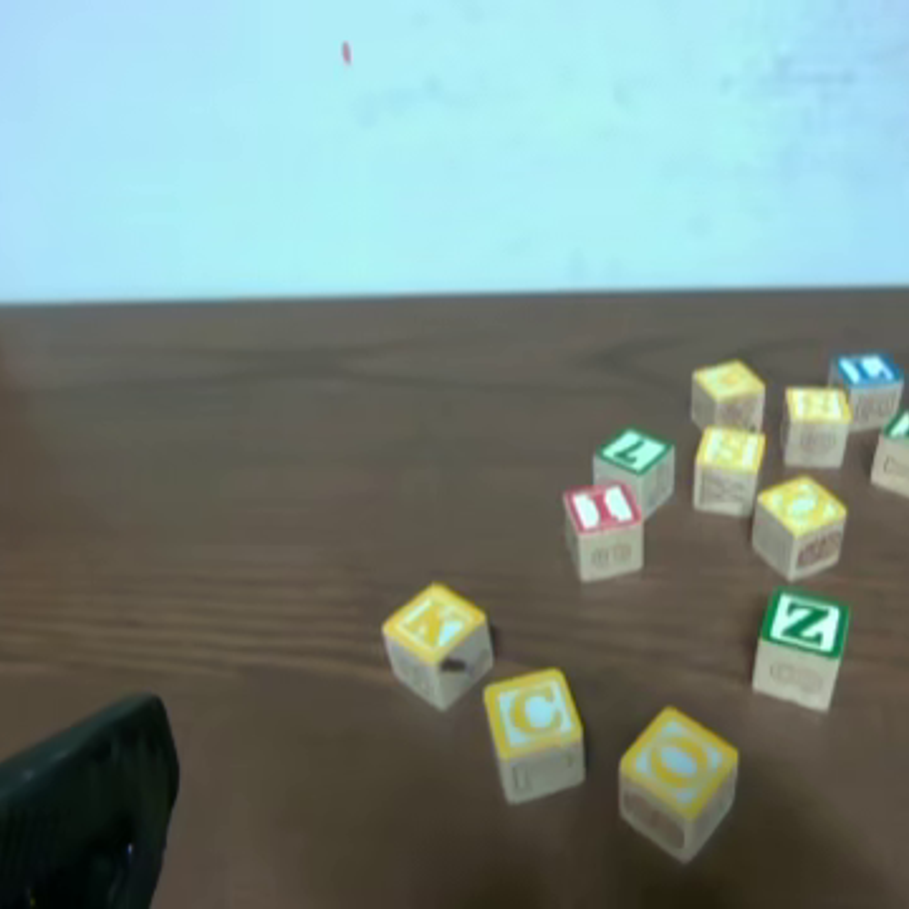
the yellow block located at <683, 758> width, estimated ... 29mm
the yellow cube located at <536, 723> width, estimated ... 30mm
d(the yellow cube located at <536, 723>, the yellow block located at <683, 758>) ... 51mm
